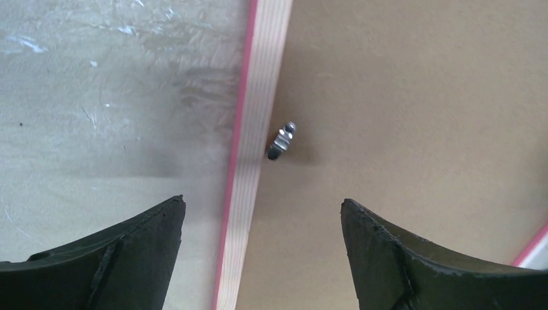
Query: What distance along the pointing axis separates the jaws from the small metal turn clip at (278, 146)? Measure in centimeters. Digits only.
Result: 3.2
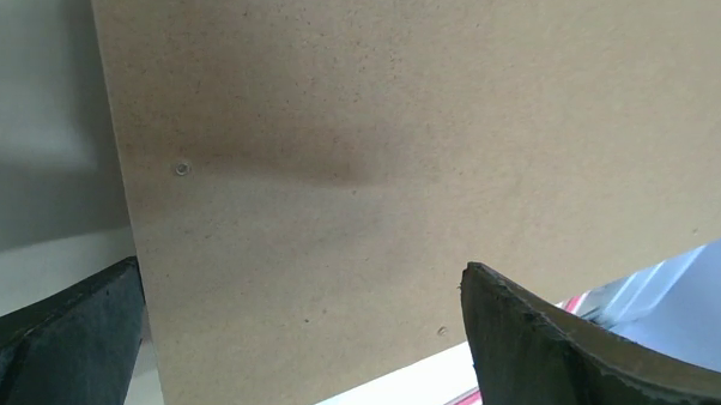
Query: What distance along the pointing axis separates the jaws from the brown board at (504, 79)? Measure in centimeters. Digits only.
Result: 5.4
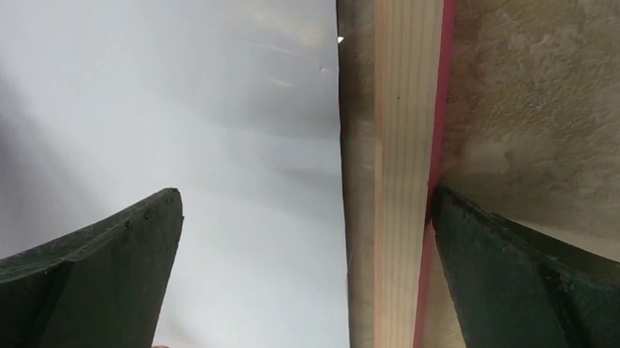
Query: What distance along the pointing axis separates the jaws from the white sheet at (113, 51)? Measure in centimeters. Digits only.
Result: 6.7
